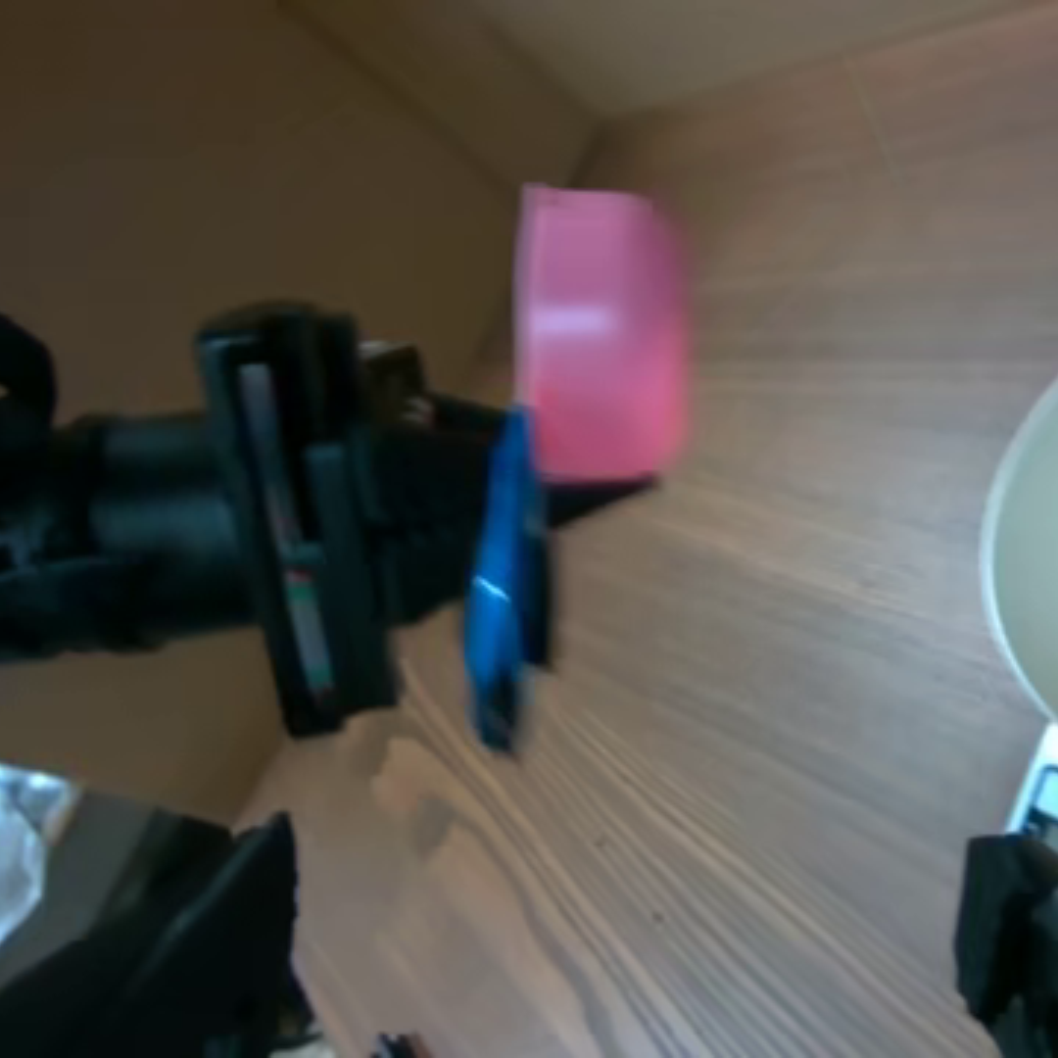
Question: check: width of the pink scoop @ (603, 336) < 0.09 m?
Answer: yes

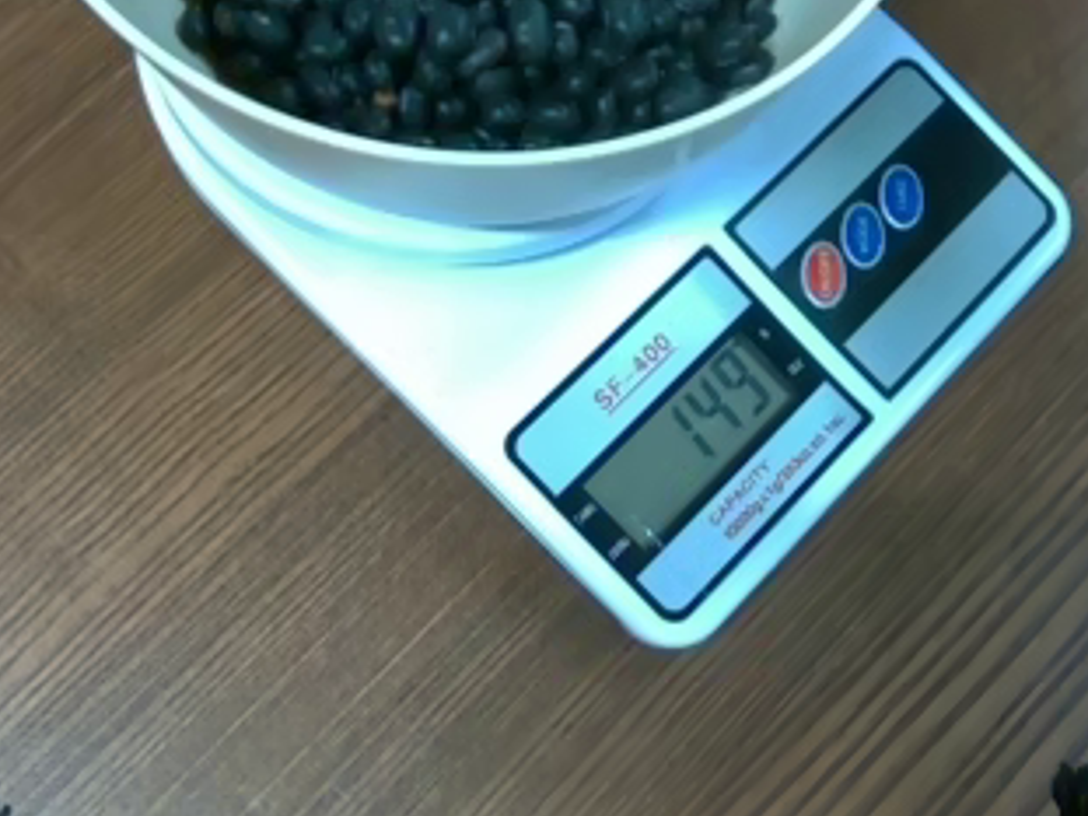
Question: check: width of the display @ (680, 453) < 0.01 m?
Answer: no

